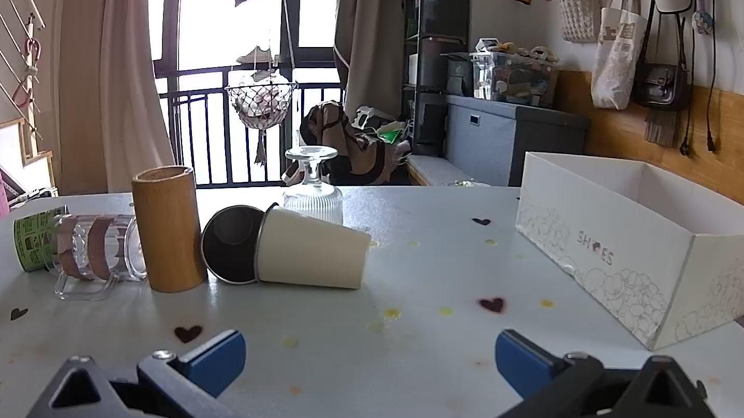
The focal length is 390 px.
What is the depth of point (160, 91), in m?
2.253
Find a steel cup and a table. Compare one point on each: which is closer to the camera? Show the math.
Steel cup: at (234, 244), depth ~ 36.2 cm
Table: at (417, 335), depth ~ 31.2 cm
Comparison: 31.2 < 36.2
Answer: table
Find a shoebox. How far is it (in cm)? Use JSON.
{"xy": [645, 242], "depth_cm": 28.5}
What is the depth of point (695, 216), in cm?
41.9
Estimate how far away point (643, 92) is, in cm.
92.3
